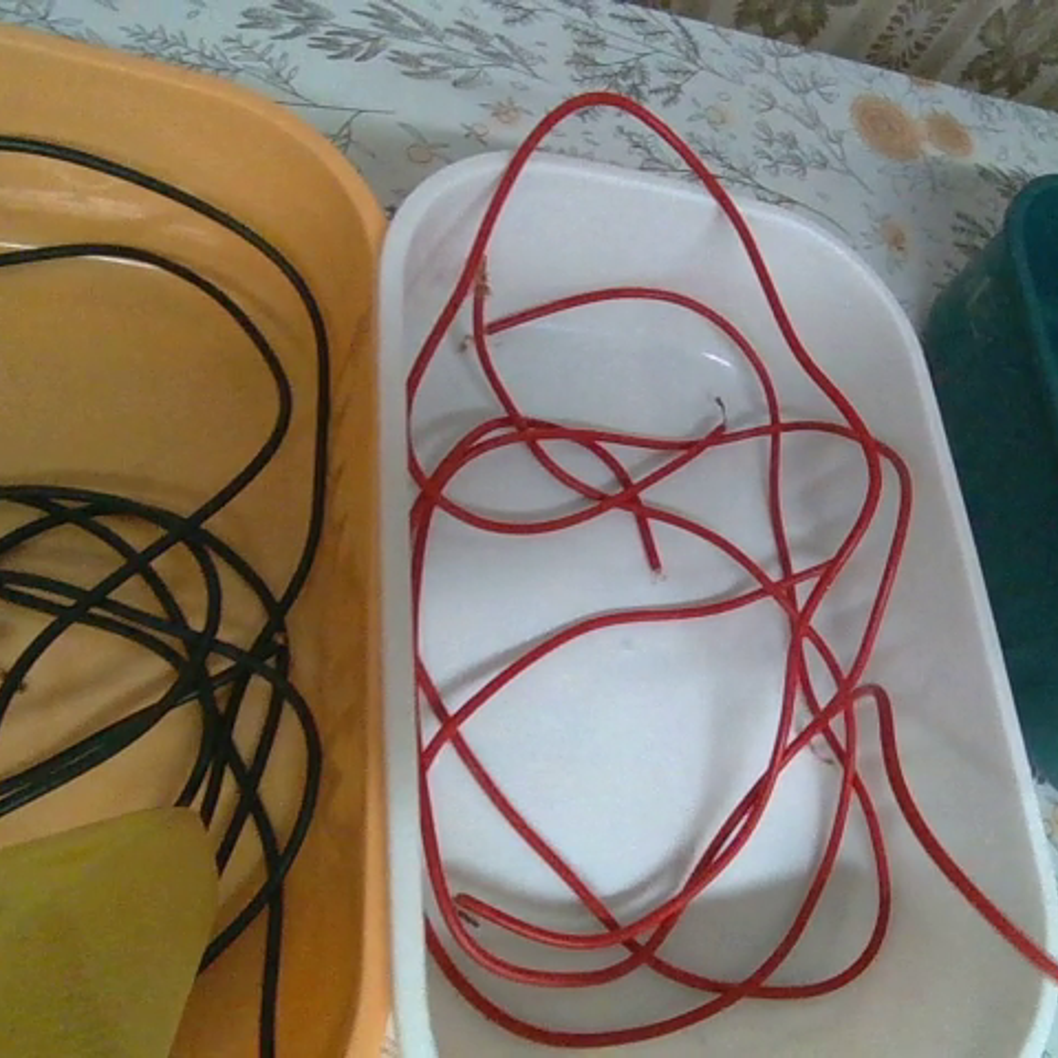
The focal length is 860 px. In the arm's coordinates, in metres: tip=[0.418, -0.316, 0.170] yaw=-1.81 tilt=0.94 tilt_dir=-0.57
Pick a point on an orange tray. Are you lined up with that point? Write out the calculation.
Orange tray: at (131, 375)
Where the gripper would land if lowered vertically: (413, 886)
Offset right in the picture ~ -0.087 m
Offset up in the picture ~ 0.128 m
Picture right, in the arm's axes = (cos(yaw), sin(yaw)) = (cos(-1.81), sin(-1.81)) = (-0.237, -0.972)
Picture up, in the arm's axes = (-sin(yaw), cos(yaw)) = (0.972, -0.237)
Move = offset right * picture right + offset up * picture up = -0.087 * (-0.237, -0.972) + 0.128 * (0.972, -0.237) = (0.145, 0.054) m
Goal = tip + move = (0.418, -0.316) + (0.145, 0.054) = (0.563, -0.262) m
Distance to move = sqrt(0.145**2 + 0.054**2) = 0.155 m
Lined up (within 0.02 m)? 0.155 >= 0.02, so no
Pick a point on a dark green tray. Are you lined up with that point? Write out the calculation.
Dark green tray: at (1056, 441)
Where the gripper would land if lowered vertically: (413, 886)
Offset right in the picture ~ 0.183 m
Offset up in the picture ~ 0.130 m
Picture right, in the arm's axes = (cos(yaw), sin(yaw)) = (cos(-1.81), sin(-1.81)) = (-0.237, -0.972)
Picture up, in the arm's axes = (-sin(yaw), cos(yaw)) = (0.972, -0.237)
Move = offset right * picture right + offset up * picture up = 0.183 * (-0.237, -0.972) + 0.130 * (0.972, -0.237) = (0.083, -0.209) m
Goal = tip + move = (0.418, -0.316) + (0.083, -0.209) = (0.501, -0.525) m
Distance to move = sqrt(0.083**2 + (-0.209)**2) = 0.225 m
Lined up (within 0.02 m)? 0.225 >= 0.02, so no
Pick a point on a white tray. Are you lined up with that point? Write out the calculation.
White tray: at (384, 441)
Where the gripper would land if lowered vertically: (413, 886)
Offset right in the picture ~ -0.024 m
Offset up in the picture ~ 0.086 m
Picture right, in the arm's axes = (cos(yaw), sin(yaw)) = (cos(-1.81), sin(-1.81)) = (-0.237, -0.972)
Picture up, in the arm's axes = (-sin(yaw), cos(yaw)) = (0.972, -0.237)
Move = offset right * picture right + offset up * picture up = -0.024 * (-0.237, -0.972) + 0.086 * (0.972, -0.237) = (0.089, 0.003) m
Goal = tip + move = (0.418, -0.316) + (0.089, 0.003) = (0.507, -0.313) m
Distance to move = sqrt(0.089**2 + 0.003**2) = 0.089 m
Lined up (within 0.02 m)? 0.089 >= 0.02, so no
